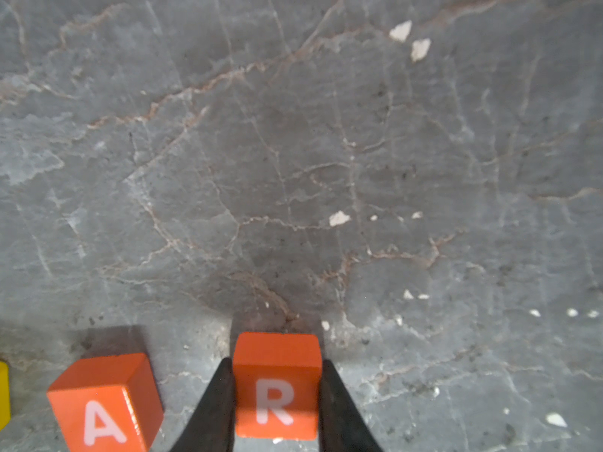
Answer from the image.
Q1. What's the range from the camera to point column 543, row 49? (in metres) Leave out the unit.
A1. 0.079

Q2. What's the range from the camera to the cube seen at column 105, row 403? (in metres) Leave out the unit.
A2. 0.082

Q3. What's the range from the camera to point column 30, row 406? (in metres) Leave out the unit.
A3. 0.096

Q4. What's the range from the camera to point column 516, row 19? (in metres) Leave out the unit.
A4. 0.076

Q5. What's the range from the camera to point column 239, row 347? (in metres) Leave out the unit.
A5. 0.087

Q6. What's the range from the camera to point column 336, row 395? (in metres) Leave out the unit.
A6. 0.074

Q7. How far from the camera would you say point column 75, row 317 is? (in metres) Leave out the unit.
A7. 0.088

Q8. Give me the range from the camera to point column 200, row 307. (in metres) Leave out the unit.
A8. 0.090

